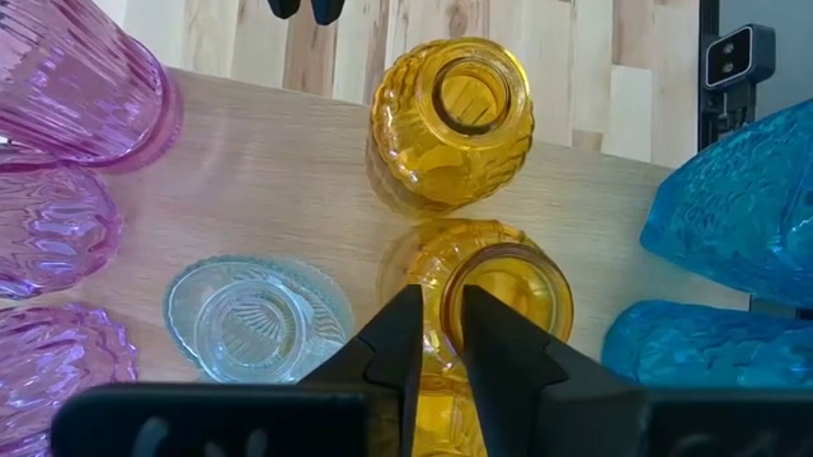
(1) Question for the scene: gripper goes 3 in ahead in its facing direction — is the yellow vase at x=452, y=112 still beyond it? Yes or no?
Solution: No.
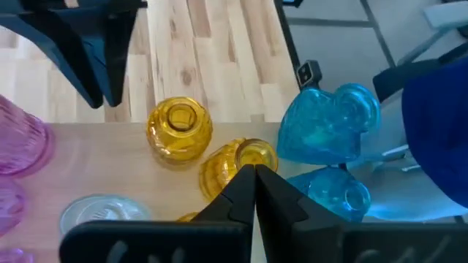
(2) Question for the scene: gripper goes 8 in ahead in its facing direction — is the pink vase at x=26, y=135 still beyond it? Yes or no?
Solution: No.
